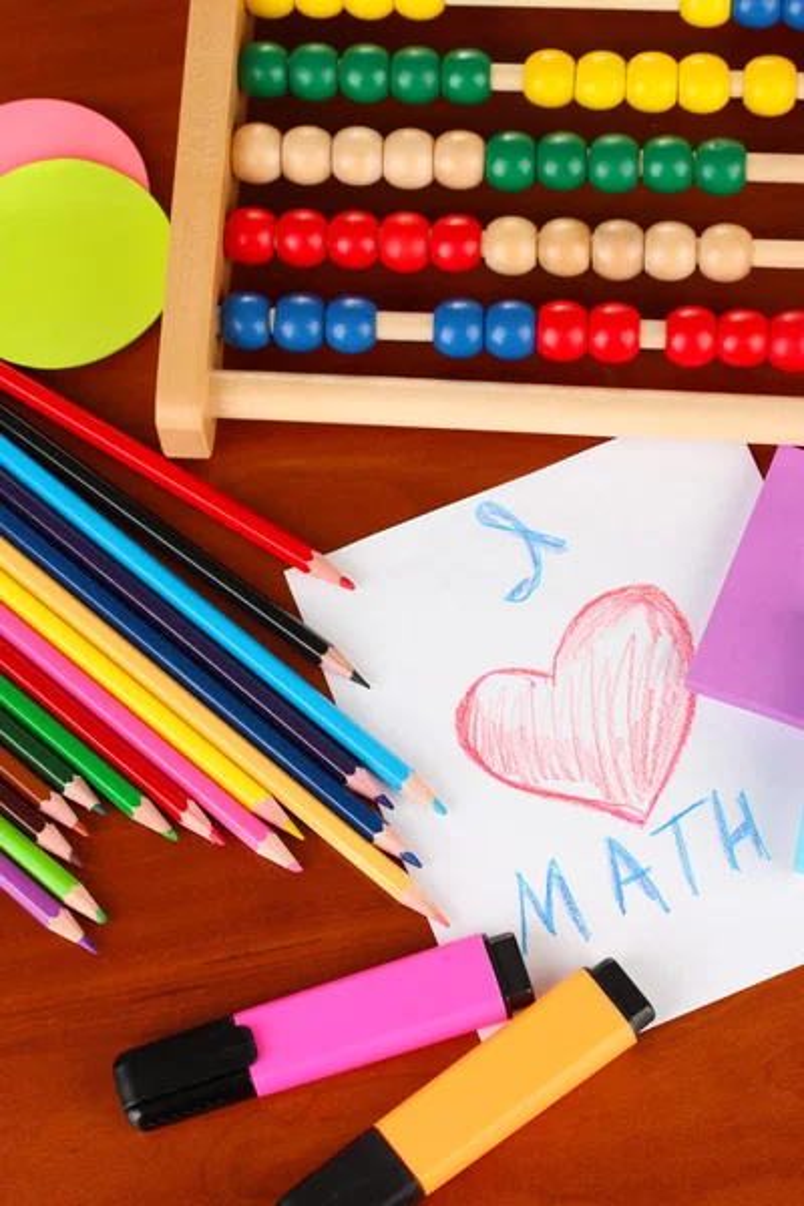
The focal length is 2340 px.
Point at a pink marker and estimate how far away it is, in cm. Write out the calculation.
Position in the image: (324, 1032)
Opposite edges: (123, 1096), (525, 967)
Apparent span = √((525 - 123)² + (1096 - 967)²) = 422 px
Actual span ≈ 11.1 cm
Depth = focal length · actual span / apparent span = 2340 · 11.1 / 422 = 61.5 cm
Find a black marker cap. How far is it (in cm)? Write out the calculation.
Position in the image: (185, 1074)
Opposite edges: (121, 1098), (256, 1048)
Apparent span = √((256 - 121)² + (1098 - 1048)²) = 144 px
Actual span ≈ 3.8 cm
Depth = focal length · actual span / apparent span = 2340 · 3.8 / 144 = 61.8 cm
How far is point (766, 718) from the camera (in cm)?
65.1
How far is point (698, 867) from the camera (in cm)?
63.7
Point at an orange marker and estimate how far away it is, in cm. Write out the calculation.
Position in the image: (485, 1096)
Opposite edges: (280, 1204), (638, 991)
Apparent span = √((638 - 280)² + (1204 - 991)²) = 417 px
Actual span ≈ 10.7 cm
Depth = focal length · actual span / apparent span = 2340 · 10.7 / 417 = 60.0 cm
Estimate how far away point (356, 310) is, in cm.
67.2
